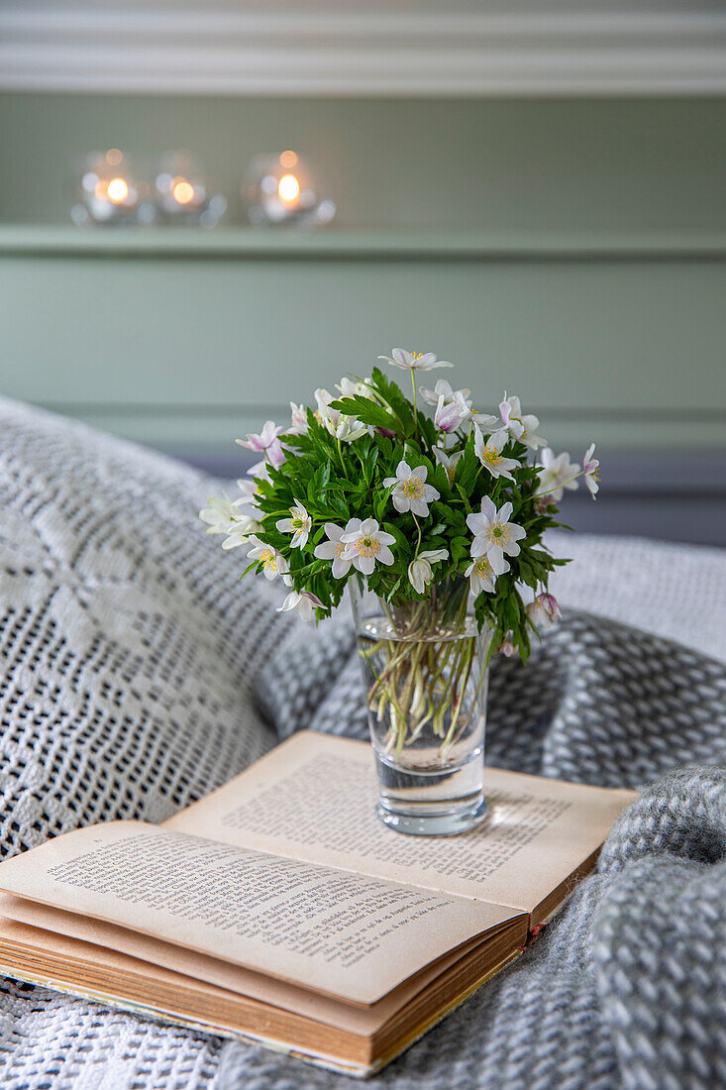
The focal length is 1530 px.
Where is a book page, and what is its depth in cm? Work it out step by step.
Position in the image: (353, 836)
Endpoints: (182, 810), (597, 846)
Size in the image = √((597 - 182)² + (846 - 810)²) = 417 px
Physical size ≈ 20.1 cm
Distance from the camera = focal length × physical size / size in the image = 1530 × 20.1 / 417 = 73.7 cm
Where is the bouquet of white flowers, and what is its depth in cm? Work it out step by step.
Position in the image: (405, 502)
Endpoints: (213, 499), (592, 492)
Size in the image = √((592 - 213)² + (499 - 492)²) = 379 px
Physical size ≈ 16.7 cm
Distance from the camera = focal length × physical size / size in the image = 1530 × 16.7 / 379 = 67.4 cm
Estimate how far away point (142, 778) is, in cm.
77.5
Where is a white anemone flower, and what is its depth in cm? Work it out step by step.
Position in the image: (414, 360)
Endpoints: (378, 357), (453, 364)
Size in the image = √((453 - 378)² + (364 - 357)²) = 75 px
Physical size ≈ 3.3 cm
Distance from the camera = focal length × physical size / size in the image = 1530 × 3.3 / 75 = 67.3 cm
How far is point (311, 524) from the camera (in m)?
0.66
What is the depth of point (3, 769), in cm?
72.4
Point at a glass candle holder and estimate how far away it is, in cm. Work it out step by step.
Position in the image: (284, 193)
Endpoints: (248, 171), (331, 219)
Size in the image = √((331 - 248)² + (219 - 171)²) = 96 px
Physical size ≈ 10.1 cm
Distance from the camera = focal length × physical size / size in the image = 1530 × 10.1 / 96 = 161.0 cm
